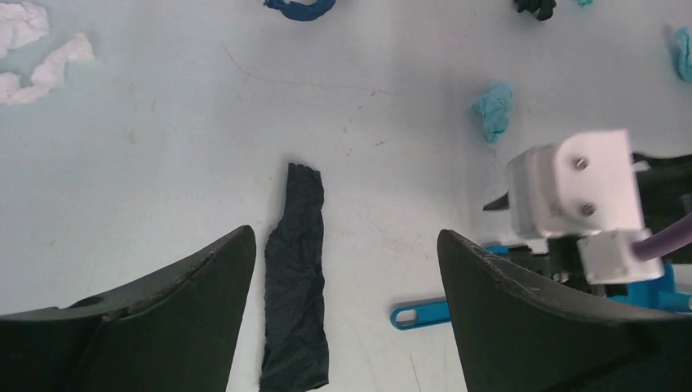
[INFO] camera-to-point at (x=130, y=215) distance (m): 0.26
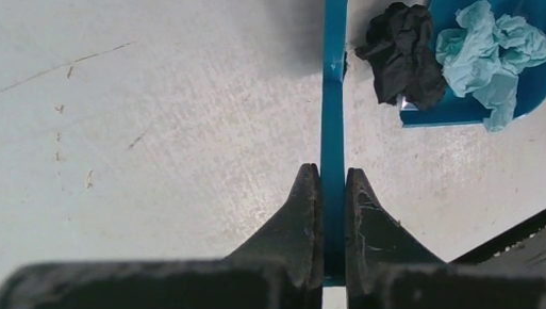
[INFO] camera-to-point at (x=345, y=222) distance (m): 0.10
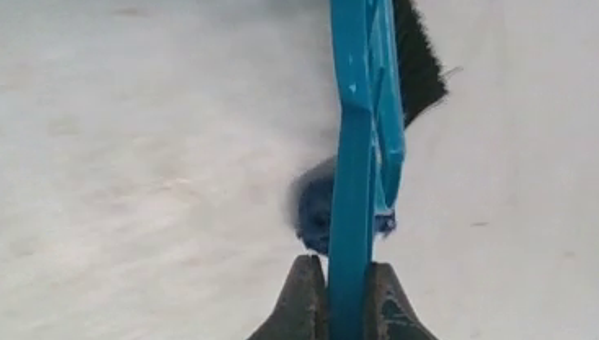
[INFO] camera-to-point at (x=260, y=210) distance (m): 0.24
